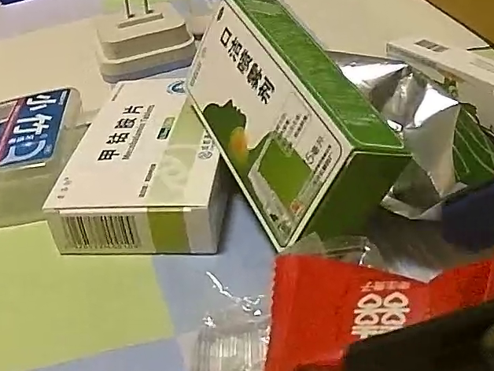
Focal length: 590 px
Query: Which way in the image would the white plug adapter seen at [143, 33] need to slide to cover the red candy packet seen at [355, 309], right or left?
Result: right
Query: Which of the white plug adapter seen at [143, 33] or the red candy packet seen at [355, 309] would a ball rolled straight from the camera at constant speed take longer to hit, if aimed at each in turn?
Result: the white plug adapter
